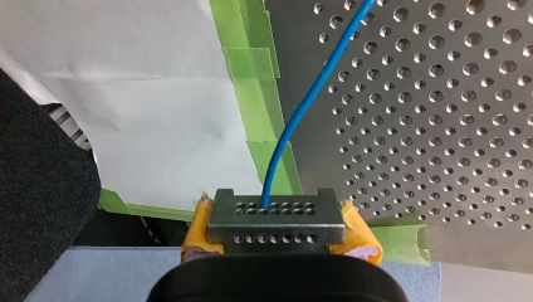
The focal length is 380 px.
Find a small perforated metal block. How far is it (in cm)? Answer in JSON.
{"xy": [294, 228], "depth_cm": 11.3}
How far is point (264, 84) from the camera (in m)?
0.30
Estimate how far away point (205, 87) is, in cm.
33.0
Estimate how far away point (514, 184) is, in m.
0.29
